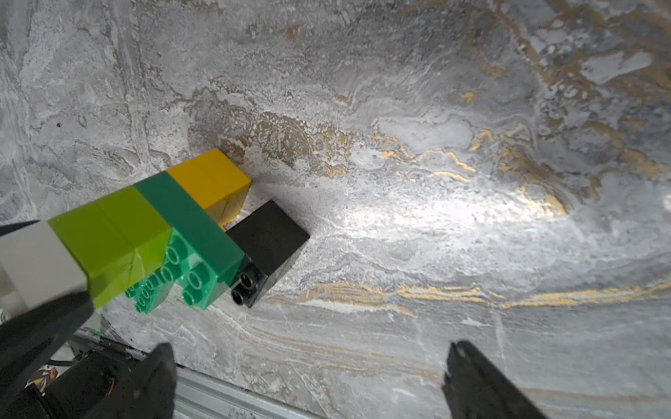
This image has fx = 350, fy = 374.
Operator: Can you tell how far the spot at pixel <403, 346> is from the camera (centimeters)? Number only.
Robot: 20.1
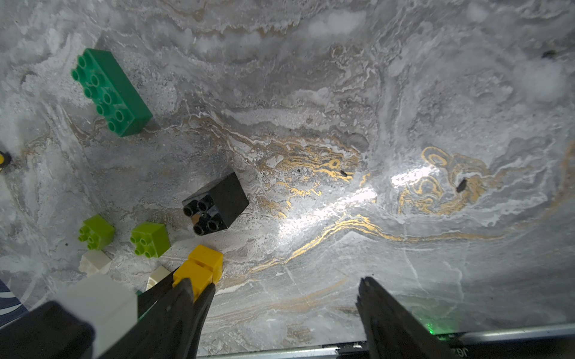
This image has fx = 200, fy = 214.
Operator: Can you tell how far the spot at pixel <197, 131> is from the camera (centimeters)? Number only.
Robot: 18.1
